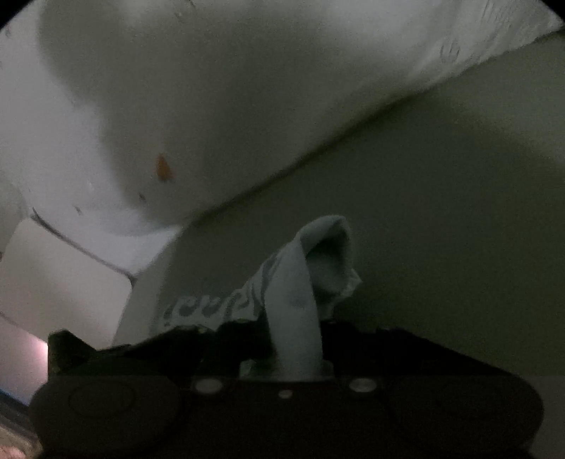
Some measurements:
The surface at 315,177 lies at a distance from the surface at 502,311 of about 29.7 cm.
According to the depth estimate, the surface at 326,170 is 35.7 cm from the camera.
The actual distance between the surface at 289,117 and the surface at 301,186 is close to 10.7 cm.
